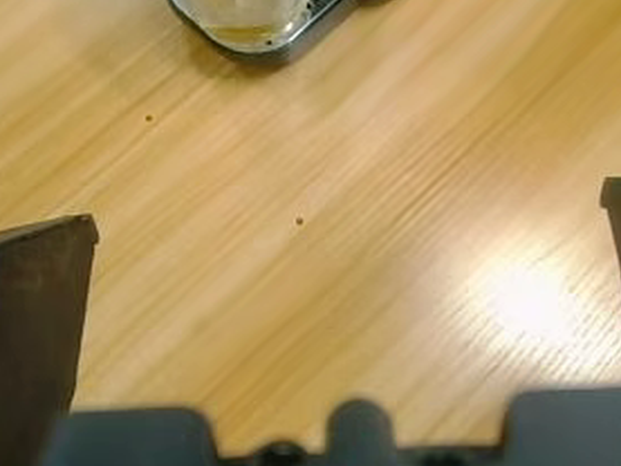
- I want to know how far the point at column 117, row 346 is from the camera. Answer in cm. Leave out the unit.
= 32
- I want to know how far the coffee seen at column 236, row 7 is from the camera. Answer in cm. Leave out the unit.
= 31
- I want to know how far the point at column 534, row 225 is from the camera. Answer in cm. Leave out the unit.
= 34
- I want to know how far the point at column 162, row 325 is from the camera. Answer in cm. Leave out the unit.
= 33
- I want to know how far the point at column 59, row 25 is from the camera. Answer in cm. Leave out the unit.
= 37
- I want to know how far the point at column 1, row 162 is from the camera. Answer in cm. Leave out the unit.
= 35
- Report the depth value at the point at column 81, row 34. Answer in cm. Leave out the unit.
= 37
- Give me the depth of the point at column 122, row 299. Answer in cm. Leave out the unit.
= 33
